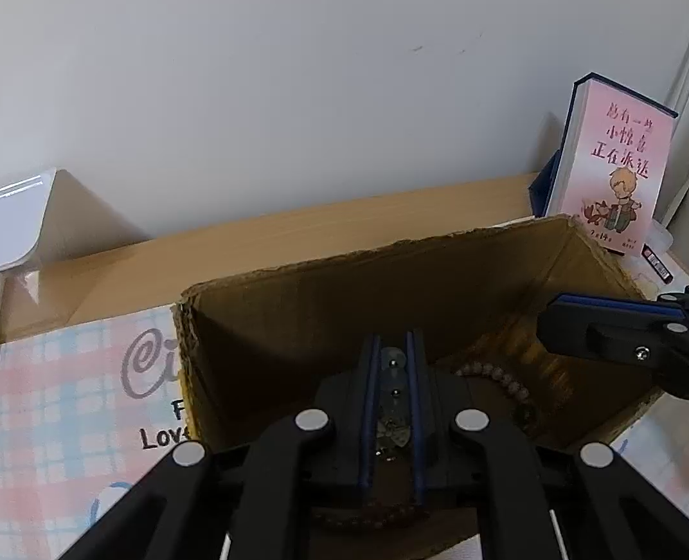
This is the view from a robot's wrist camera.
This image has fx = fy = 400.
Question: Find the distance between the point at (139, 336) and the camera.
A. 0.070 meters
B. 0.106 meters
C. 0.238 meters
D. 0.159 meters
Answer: C

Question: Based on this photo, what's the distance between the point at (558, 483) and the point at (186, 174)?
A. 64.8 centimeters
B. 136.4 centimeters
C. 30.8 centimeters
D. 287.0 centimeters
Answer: C

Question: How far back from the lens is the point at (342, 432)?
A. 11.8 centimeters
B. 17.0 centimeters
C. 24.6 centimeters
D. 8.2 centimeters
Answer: D

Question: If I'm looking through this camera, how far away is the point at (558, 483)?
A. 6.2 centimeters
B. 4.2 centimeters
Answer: A

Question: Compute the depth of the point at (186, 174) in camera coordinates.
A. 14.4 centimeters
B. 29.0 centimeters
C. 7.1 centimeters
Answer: B

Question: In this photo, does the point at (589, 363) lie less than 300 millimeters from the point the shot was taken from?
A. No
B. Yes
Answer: B

